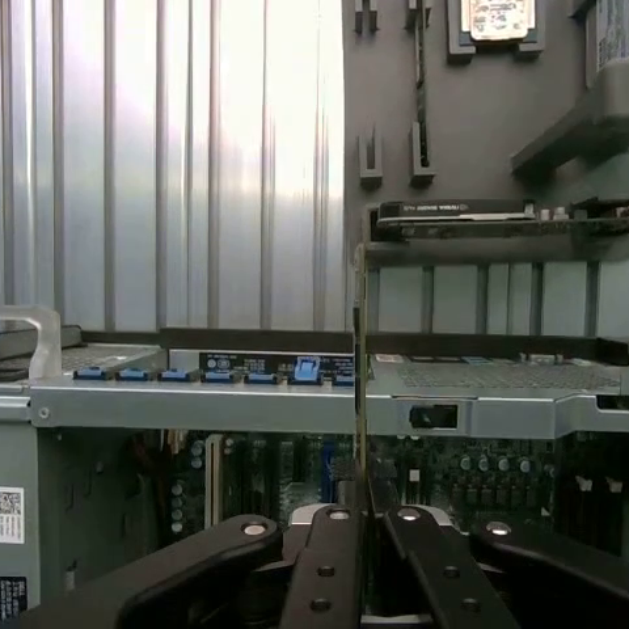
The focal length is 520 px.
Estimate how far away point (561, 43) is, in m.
0.36
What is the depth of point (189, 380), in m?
0.24
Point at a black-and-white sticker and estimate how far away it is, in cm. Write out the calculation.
Location: (9, 497)
Edge pixels: (9, 488), (9, 543)
Apparent size = 543 − 488 = 55 px
Actual size ≈ 2.5 cm
Depth = focal length × actual size ÷ apparent size = 520 × 2.5 ÷ 55 = 23.6 cm
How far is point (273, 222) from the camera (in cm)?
37.9
